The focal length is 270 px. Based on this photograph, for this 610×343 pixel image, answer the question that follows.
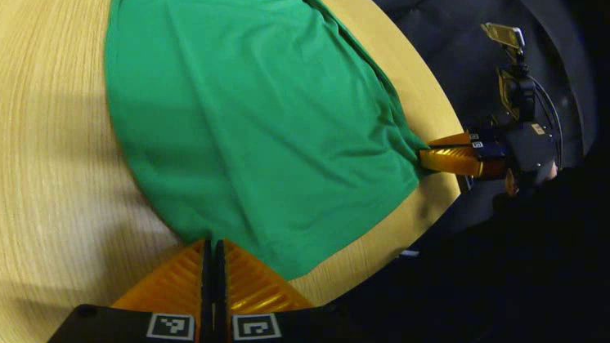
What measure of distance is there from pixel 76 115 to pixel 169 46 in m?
0.094

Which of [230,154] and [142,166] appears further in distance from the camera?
[230,154]

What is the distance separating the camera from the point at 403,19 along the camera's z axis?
0.807 metres

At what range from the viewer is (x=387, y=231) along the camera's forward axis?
0.238 m

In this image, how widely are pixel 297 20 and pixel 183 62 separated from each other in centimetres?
18.1

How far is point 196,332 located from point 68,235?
0.089m

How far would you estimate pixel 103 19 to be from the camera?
12.4 centimetres

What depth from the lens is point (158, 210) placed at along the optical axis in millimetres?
121

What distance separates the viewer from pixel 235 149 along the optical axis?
161 mm

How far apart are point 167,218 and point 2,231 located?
96 mm

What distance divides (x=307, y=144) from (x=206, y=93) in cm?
8.7

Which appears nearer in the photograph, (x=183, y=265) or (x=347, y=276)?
(x=183, y=265)

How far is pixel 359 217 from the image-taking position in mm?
214

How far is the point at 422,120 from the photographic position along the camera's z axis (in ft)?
1.232

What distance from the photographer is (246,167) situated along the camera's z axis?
16.2 centimetres

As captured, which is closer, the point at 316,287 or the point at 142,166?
the point at 142,166

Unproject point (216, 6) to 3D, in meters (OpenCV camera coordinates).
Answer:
(-0.074, -0.183, 0.198)

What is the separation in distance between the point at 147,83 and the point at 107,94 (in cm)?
2.9

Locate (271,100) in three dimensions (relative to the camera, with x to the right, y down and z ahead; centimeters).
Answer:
(-2.4, -6.2, 19.4)

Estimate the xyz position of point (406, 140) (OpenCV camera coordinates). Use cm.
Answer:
(12.7, -3.7, 30.4)

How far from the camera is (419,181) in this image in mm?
294
